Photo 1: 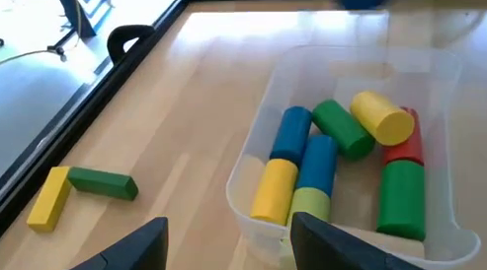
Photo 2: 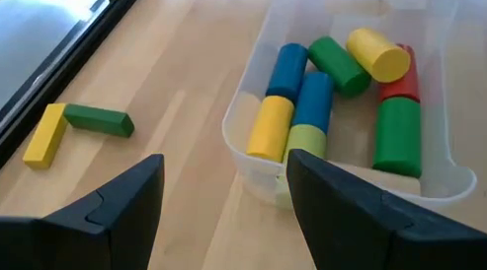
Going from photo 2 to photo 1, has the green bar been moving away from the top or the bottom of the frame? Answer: The top
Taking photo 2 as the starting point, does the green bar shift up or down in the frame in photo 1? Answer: Down
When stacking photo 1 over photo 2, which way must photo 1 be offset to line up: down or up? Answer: Up
